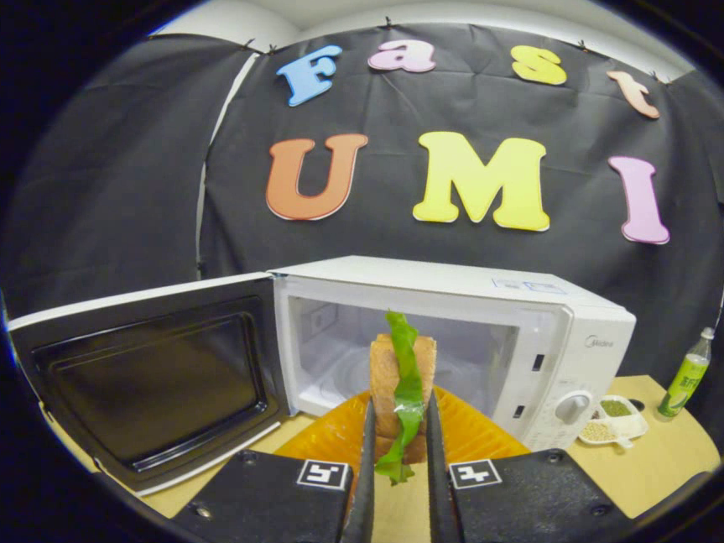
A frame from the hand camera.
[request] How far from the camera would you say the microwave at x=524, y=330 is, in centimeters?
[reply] ~23.0 cm.
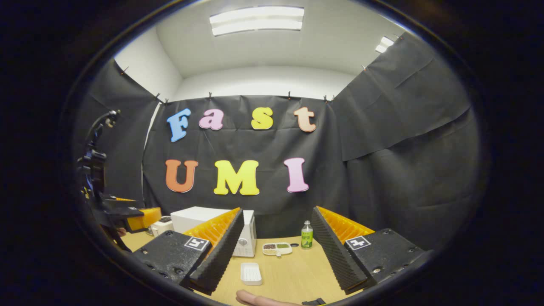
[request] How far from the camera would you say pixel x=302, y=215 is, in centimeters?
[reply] ~93.5 cm.
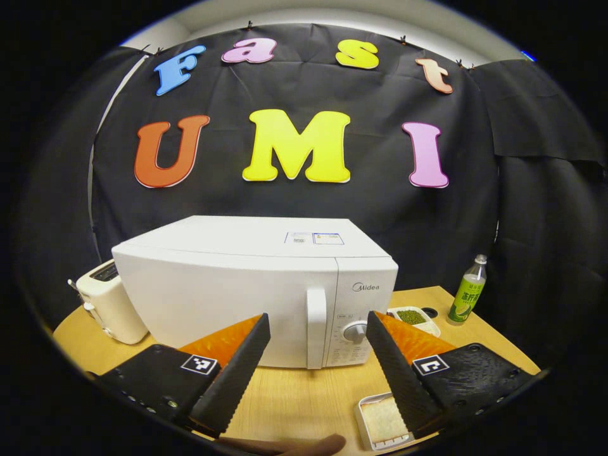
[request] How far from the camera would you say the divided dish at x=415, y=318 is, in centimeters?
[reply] ~38.5 cm.
